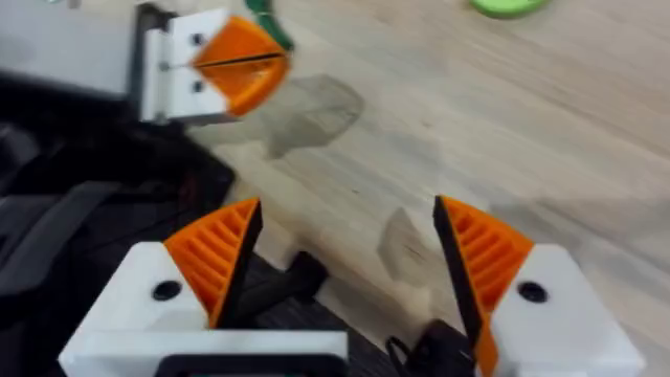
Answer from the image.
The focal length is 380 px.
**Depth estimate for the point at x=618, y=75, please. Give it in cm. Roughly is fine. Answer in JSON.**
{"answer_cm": 35}

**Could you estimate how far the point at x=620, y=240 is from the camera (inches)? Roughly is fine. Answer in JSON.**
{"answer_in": 14}

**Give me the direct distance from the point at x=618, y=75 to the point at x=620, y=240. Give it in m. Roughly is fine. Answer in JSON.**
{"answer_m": 0.15}

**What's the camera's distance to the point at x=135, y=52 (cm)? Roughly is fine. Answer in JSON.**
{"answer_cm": 30}

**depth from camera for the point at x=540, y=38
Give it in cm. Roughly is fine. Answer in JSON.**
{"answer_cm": 37}

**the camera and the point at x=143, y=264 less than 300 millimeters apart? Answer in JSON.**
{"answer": true}

